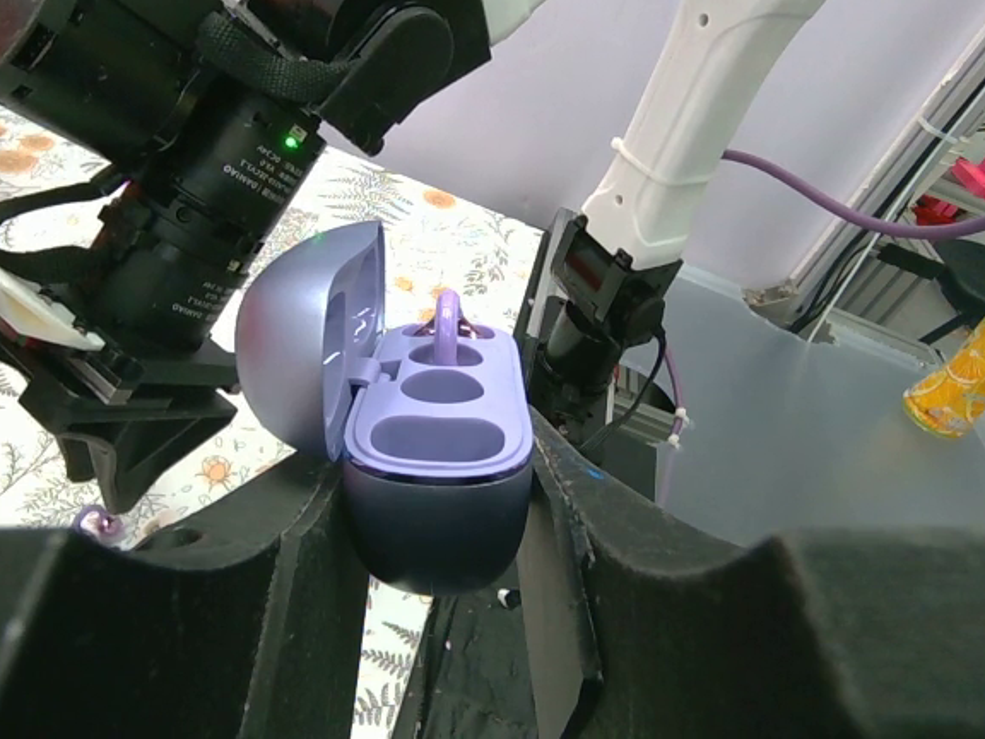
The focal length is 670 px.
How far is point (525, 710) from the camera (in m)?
0.361
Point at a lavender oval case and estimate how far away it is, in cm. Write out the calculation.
Position in the image: (419, 406)
Opposite edges: (291, 250), (514, 555)
Span in pixels = sqrt((514 - 291)^2 + (555 - 250)^2) = 378 px
Actual span ≈ 5.3 cm
Depth = focal length * actual span / span in pixels = 670 * 5.3 / 378 = 9.4 cm
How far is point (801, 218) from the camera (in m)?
0.745
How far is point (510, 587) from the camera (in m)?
0.415
